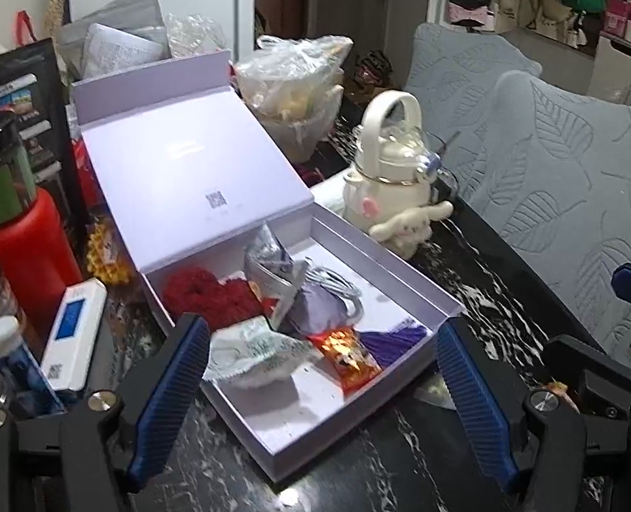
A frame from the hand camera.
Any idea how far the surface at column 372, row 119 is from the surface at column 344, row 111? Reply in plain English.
I'd say 53.0 cm.
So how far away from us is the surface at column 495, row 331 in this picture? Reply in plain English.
It's 40.2 cm away.
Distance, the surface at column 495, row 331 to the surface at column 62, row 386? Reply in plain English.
Best guess: 41.0 cm.
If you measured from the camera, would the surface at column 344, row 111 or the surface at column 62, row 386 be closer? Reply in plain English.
Should be the surface at column 62, row 386.
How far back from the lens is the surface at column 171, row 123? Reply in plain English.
The camera is 45.8 cm from the surface at column 171, row 123.
